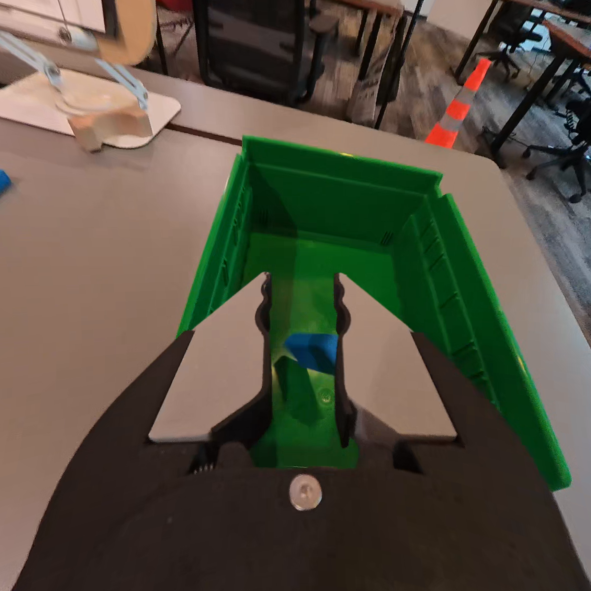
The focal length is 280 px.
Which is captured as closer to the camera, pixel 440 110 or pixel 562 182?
pixel 562 182

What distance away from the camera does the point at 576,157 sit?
2.175 m

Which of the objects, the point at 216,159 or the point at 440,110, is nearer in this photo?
the point at 216,159

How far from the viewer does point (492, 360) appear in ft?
0.624

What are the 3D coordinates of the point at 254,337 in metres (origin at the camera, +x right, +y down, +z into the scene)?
(-0.013, 0.014, 0.092)

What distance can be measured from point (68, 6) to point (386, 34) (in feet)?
16.222

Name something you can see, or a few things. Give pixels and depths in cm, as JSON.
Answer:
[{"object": "green bin", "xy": [474, 293], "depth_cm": 21.8}]

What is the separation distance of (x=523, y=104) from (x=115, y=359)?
3.095 metres

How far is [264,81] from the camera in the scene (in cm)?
132.1

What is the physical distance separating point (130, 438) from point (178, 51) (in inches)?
127.88

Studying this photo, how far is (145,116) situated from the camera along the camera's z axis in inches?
15.69

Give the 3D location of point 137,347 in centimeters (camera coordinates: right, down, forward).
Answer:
(-13.8, 4.7, 24.6)

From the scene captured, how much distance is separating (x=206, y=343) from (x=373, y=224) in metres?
0.302

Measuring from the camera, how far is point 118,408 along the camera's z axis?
0.226 feet

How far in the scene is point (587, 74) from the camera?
3.454 metres

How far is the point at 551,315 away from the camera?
0.341 metres

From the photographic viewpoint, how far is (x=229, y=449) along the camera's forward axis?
0.059 m

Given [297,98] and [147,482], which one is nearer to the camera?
[147,482]
